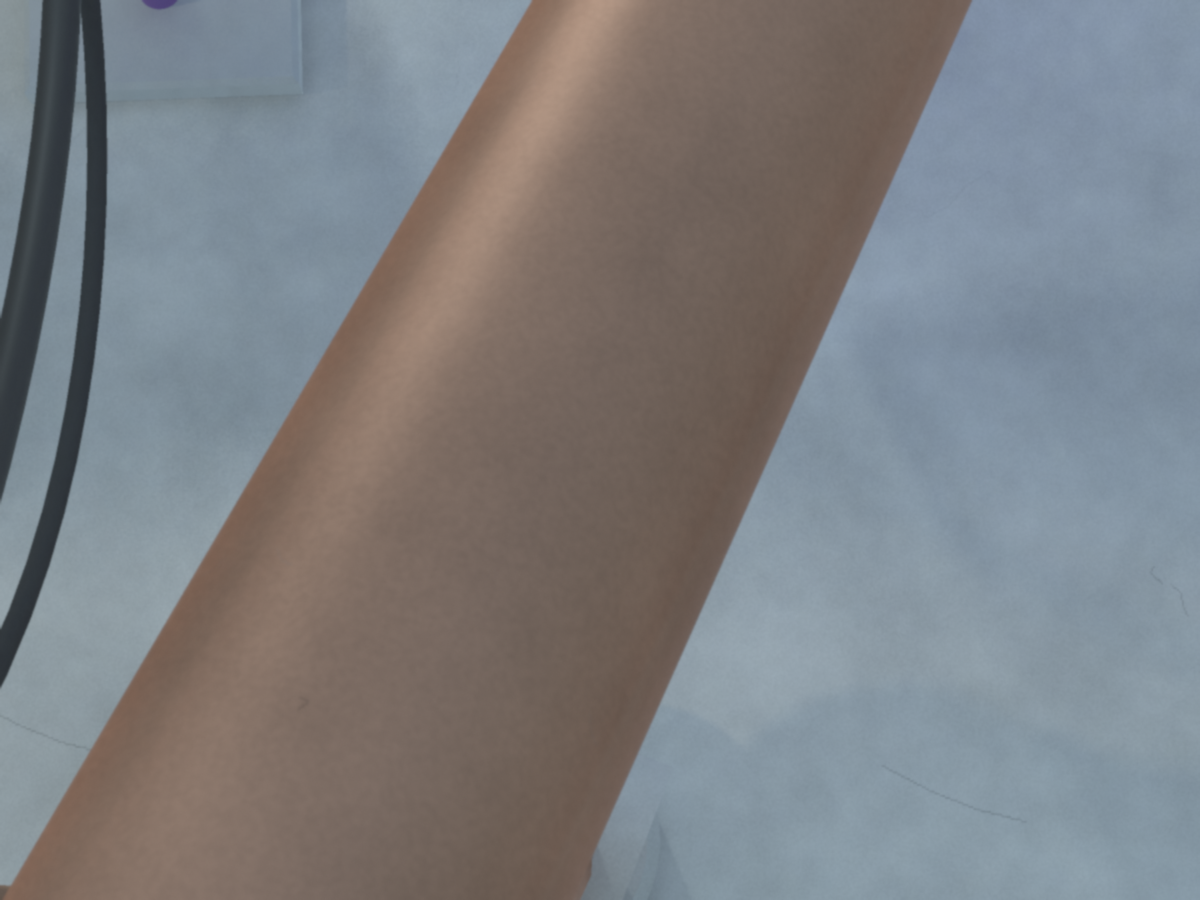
The point at (345, 755) further away than the point at (506, 14)? (yes/no)
No
How far apart, point to point, are the point at (545, 592) and the point at (1135, 758) in millimeters? Digits only.
630
Is the gap between the camera and the point at (1135, 758) smaller than 1400 millimeters? (yes/no)
Yes
What distance separates the point at (345, 755) from the point at (650, 73) in millimeters? Digits only.
92
